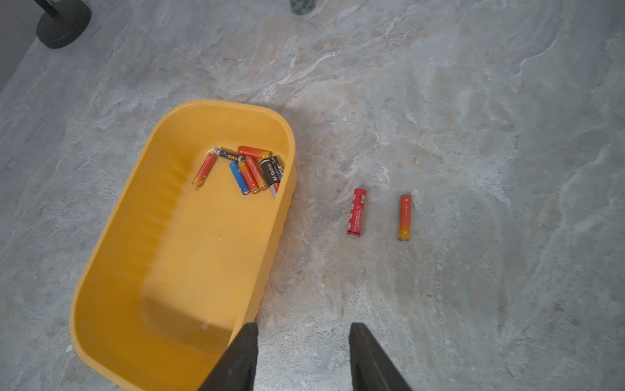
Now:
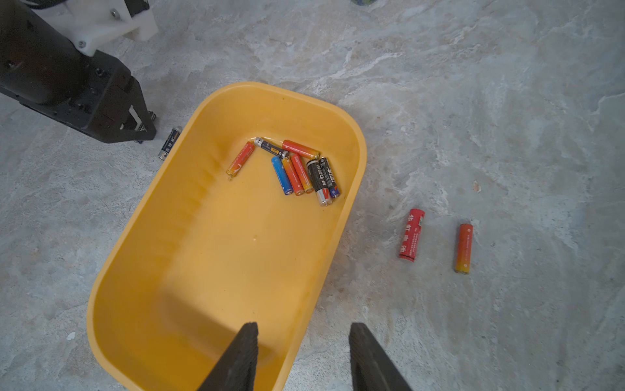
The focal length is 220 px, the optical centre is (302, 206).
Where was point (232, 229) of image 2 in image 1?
[200, 233]
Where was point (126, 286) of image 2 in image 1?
[105, 293]
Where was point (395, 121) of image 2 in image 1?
[338, 112]
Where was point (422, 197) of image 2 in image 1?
[366, 177]
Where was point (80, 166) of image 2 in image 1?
[68, 198]
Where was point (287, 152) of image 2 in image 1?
[242, 156]
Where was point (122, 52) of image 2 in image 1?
[98, 93]
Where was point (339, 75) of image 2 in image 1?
[285, 80]
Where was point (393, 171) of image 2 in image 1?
[338, 158]
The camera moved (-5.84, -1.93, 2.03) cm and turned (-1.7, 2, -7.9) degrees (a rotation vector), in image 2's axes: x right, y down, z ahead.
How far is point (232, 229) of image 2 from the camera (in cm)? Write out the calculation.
In image 1: (200, 233)
Lens distortion: small
Corrected for the turn = (200, 233) rotated by (1.7, -2, 7.9) degrees = (188, 212)
Disparity in x = 188 − 232 = -44 px
Pixels from centre = 188 − 302 = -114 px
Depth = (focal length × move right − pixels from centre × move ahead) ÷ disparity = (220 × (-5.84) − (-114) × 2.03) ÷ (-44) = (-1284.8 − (-231.42)) ÷ (-44) = -1053.38 ÷ (-44) = 23.9 cm
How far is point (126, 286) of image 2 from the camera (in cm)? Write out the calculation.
In image 1: (105, 293)
Lens distortion: small, but non-square pixels can throw off triangulation
Estimated depth ≈ 19.5 cm
